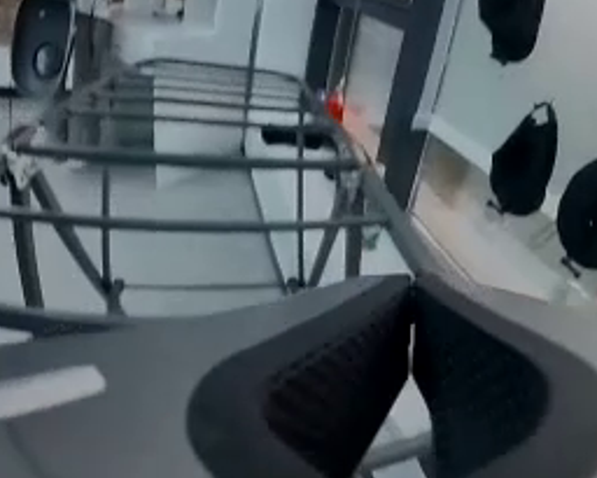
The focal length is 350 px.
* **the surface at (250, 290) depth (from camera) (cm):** 147.0
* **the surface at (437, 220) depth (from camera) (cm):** 106.9
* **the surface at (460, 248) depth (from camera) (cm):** 98.9
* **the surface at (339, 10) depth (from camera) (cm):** 149.6
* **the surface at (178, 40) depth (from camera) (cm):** 146.9
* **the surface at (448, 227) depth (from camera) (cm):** 102.2
